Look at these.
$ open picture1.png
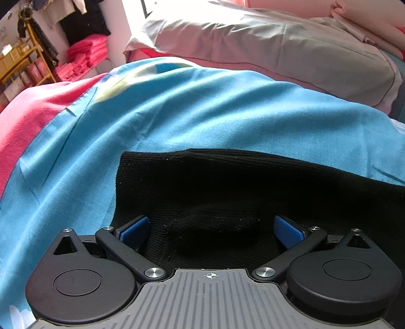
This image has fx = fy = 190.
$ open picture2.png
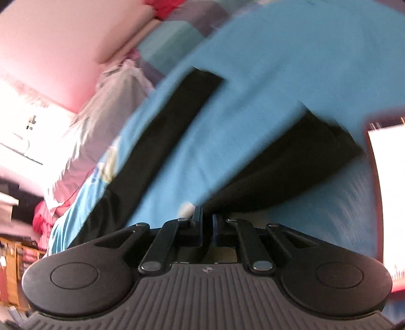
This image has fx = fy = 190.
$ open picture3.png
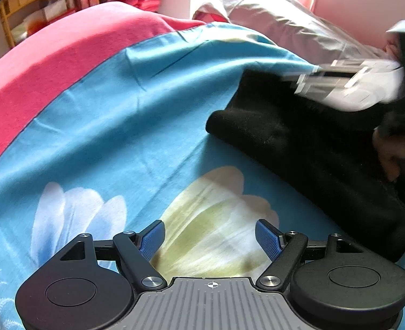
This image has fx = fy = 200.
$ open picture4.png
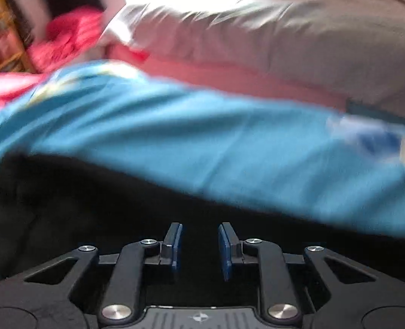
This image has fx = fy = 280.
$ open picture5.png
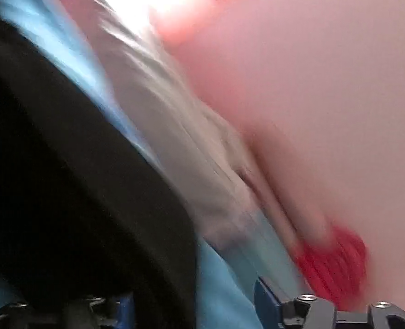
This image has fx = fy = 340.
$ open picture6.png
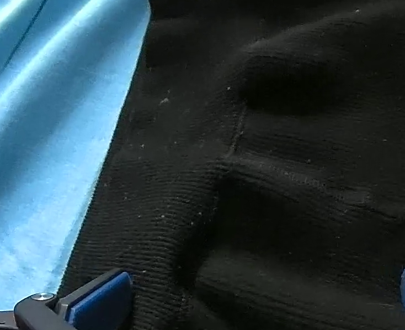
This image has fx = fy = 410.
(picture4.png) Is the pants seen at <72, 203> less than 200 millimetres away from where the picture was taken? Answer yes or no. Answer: No.
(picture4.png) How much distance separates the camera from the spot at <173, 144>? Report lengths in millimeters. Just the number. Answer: 280
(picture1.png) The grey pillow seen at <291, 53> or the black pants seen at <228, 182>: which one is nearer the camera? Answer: black pants
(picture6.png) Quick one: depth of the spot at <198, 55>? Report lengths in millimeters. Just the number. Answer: 210
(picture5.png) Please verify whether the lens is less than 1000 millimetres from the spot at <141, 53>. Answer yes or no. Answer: Yes.
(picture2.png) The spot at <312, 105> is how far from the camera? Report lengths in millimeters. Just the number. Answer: 172
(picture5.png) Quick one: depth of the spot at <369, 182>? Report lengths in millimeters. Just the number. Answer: 1212
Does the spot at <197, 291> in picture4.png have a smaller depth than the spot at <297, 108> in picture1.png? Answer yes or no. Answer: Yes.
